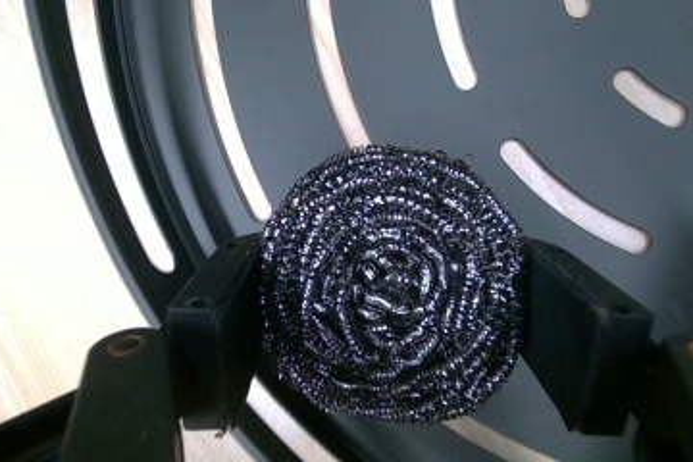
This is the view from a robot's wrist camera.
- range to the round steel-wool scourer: 7.2 cm
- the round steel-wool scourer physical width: 4.7 cm
